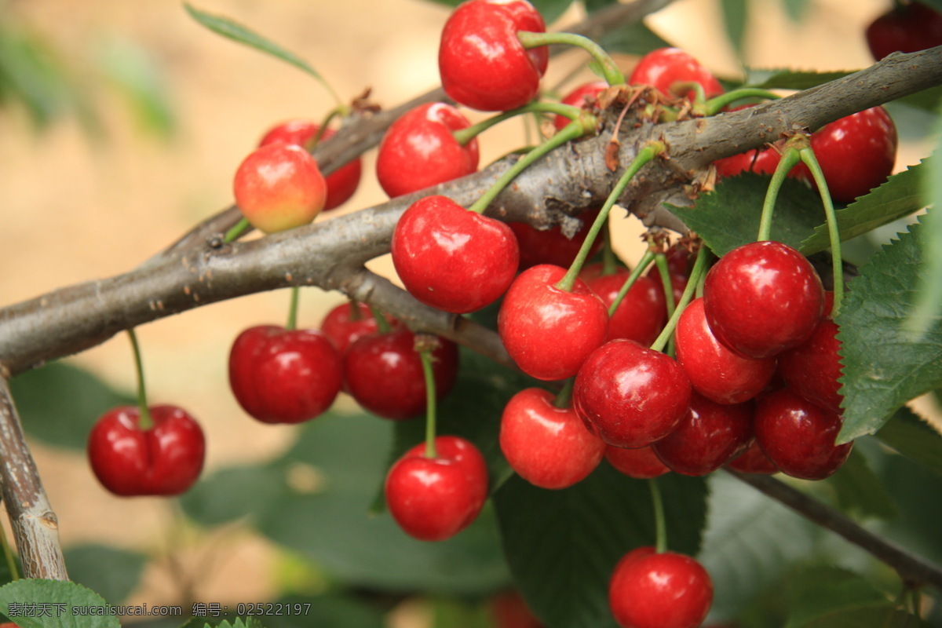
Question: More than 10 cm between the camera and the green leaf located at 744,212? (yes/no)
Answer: yes

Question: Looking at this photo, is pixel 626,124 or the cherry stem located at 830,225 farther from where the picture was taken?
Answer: pixel 626,124

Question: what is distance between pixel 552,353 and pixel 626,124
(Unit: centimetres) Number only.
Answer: 5.5

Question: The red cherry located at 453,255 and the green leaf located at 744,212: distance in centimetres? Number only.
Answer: 5.9

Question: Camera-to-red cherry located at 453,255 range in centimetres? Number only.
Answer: 23.5

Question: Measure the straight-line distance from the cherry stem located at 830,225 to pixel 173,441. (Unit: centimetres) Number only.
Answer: 18.9

